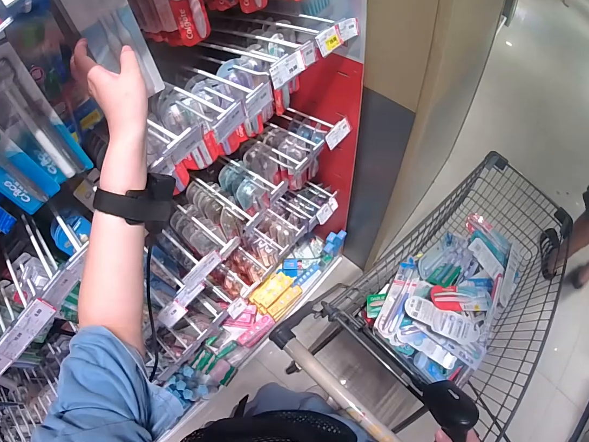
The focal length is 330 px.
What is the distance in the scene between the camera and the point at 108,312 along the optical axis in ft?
0.955

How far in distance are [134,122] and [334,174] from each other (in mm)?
820

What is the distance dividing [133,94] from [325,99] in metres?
0.610

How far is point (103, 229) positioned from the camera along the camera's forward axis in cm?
29.8

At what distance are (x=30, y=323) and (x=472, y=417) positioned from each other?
616 mm

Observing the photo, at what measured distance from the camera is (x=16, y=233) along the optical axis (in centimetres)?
43.8

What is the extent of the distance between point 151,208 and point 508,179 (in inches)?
40.24

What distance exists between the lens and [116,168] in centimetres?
29.5

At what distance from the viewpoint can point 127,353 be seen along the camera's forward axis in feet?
0.866

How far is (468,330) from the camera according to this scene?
0.774 metres

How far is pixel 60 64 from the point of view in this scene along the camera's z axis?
27.6cm

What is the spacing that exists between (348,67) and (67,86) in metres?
0.563

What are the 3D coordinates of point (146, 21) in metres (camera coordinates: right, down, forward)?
(-0.221, -0.316, 0.412)

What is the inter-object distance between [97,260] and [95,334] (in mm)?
80

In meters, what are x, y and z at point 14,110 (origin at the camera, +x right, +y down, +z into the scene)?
(-0.303, -0.126, 0.252)

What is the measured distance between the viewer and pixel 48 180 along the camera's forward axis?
1.088ft

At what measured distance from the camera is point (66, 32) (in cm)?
25.9

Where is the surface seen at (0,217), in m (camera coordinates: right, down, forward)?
(-0.372, -0.006, 0.300)
